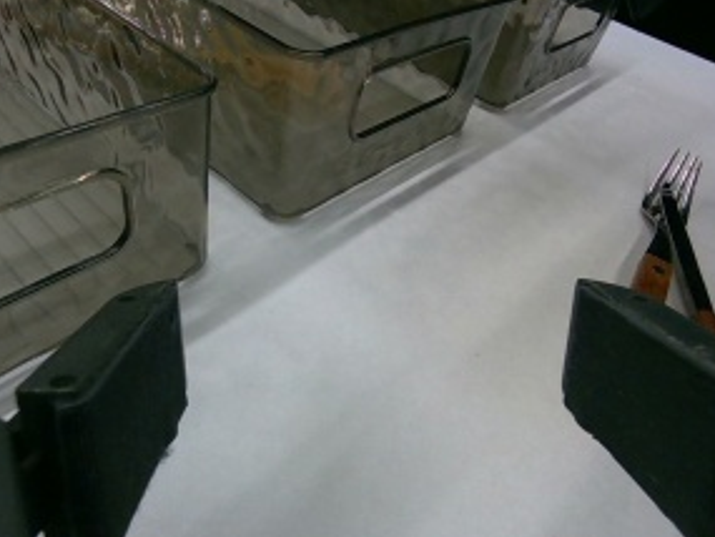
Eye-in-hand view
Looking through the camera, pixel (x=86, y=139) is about 13 centimeters away.
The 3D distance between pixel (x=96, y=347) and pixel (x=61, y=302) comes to 10 centimeters.
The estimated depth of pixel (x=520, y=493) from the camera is 17 centimeters.
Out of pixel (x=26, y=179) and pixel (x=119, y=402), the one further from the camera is pixel (x=26, y=179).
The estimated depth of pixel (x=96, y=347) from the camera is 7 centimeters.
